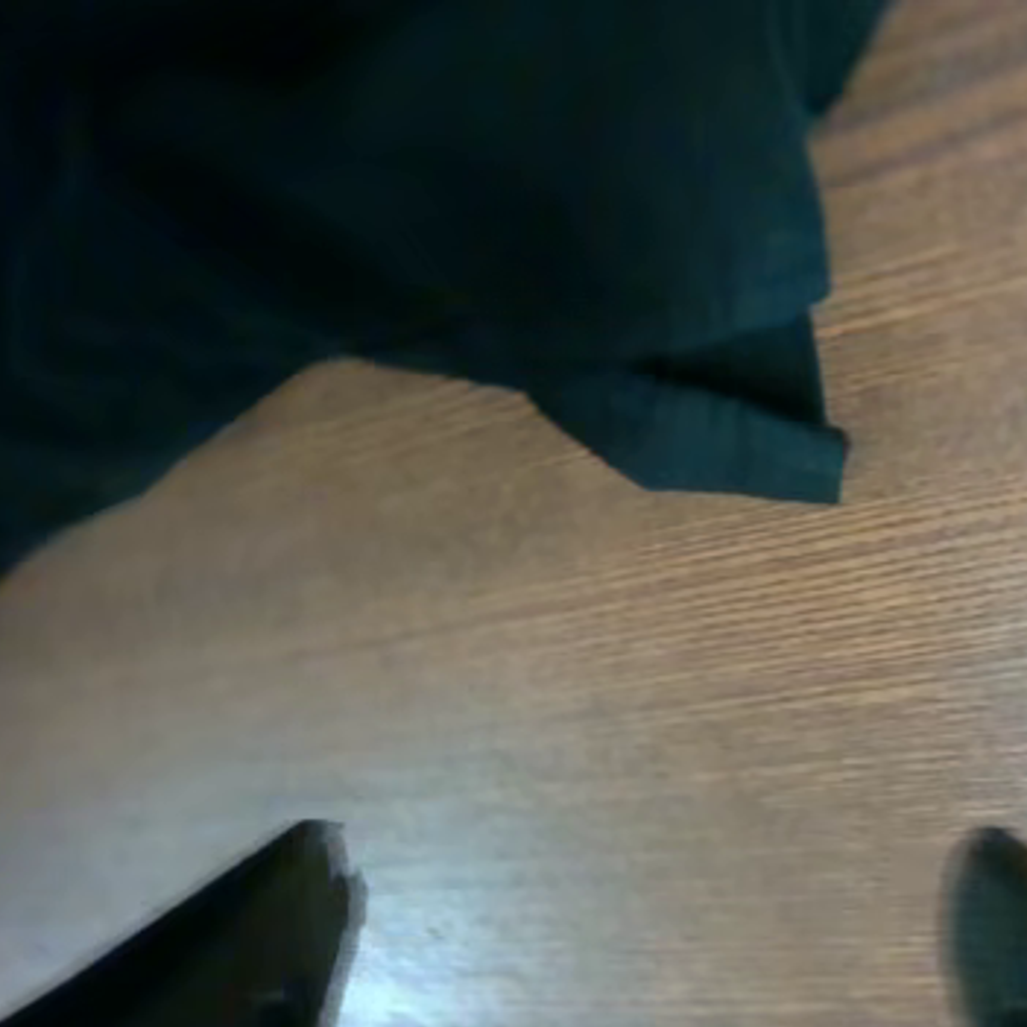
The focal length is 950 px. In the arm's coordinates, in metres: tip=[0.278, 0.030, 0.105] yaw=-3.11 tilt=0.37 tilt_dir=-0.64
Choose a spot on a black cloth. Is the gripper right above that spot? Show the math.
Black cloth: pixel (86, 209)
Where the gripper would land: (805, 588)
Offset right in the picture ≈ -0.140 m
Offset up in the picture ≈ 0.077 m
Picture right, in the arm's axes = (cos(yaw), sin(yaw)) = (cos(-3.11), sin(-3.11)) = (-1.000, -0.032)
Picture up, in the arm's axes = (-sin(yaw), cos(yaw)) = (0.032, -1.000)
Move = offset right × picture right + offset up × picture up = -0.140 × (-1.000, -0.032) + 0.077 × (0.032, -1.000) = (0.142, -0.073) m
New position = tip + move = (0.278, 0.030) + (0.142, -0.073) = (0.420, -0.043) m
Length of the move = √(0.142² + (-0.073)²) = 0.160 m
Lined up (within 0.02 m)? 0.160 ≥ 0.02, so no
